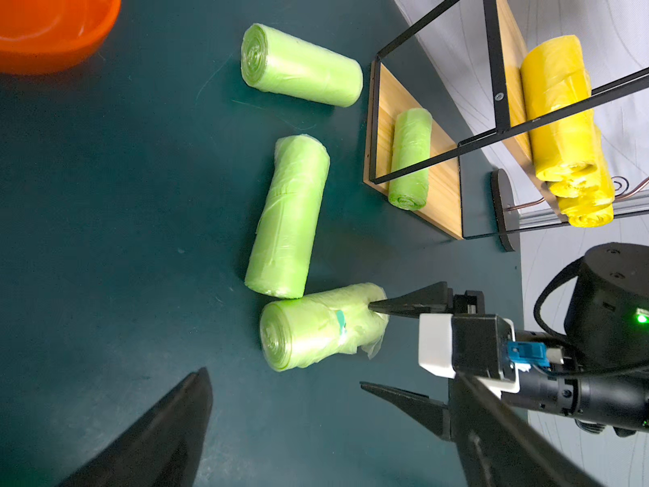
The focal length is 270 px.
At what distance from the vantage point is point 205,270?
0.731 ft

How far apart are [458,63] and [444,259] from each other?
0.397 metres

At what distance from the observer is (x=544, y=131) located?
9.88 inches

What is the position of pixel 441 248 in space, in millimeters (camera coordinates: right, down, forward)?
(209, 8, 480)

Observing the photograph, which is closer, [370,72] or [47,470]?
[47,470]

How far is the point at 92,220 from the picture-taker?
182 millimetres

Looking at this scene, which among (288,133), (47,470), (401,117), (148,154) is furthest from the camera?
(401,117)

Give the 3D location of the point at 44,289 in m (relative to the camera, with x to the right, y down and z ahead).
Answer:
(-0.163, 0.025, 0.165)

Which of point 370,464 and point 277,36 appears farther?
point 370,464

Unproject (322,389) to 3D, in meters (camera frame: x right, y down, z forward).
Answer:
(-0.001, 0.138, 0.280)

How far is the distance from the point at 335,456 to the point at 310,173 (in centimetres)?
26.4

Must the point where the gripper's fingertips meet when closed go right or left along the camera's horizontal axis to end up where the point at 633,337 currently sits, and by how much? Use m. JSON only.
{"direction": "right", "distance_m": 0.174}

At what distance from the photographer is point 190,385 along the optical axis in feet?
0.287

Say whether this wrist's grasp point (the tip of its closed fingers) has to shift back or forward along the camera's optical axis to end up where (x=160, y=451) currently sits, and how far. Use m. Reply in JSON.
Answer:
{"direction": "back", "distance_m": 0.023}

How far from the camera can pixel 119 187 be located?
0.635 feet

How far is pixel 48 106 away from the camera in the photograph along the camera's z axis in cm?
17.5

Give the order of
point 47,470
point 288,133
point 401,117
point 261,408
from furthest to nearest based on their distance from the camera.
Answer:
point 401,117, point 288,133, point 261,408, point 47,470

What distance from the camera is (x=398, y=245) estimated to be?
396 mm

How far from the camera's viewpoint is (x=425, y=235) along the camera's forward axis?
1.479 feet

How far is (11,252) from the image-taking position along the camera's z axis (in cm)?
15.8

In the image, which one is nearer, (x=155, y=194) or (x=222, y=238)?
(x=155, y=194)

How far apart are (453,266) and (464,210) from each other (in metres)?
0.138

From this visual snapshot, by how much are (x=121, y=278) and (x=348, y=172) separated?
0.837 feet

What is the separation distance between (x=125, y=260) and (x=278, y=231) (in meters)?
0.107

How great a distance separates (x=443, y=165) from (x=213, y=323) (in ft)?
1.554

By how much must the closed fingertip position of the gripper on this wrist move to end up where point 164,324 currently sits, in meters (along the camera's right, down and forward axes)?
(-0.117, 0.006, 0.104)

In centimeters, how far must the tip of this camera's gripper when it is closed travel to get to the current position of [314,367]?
19.3
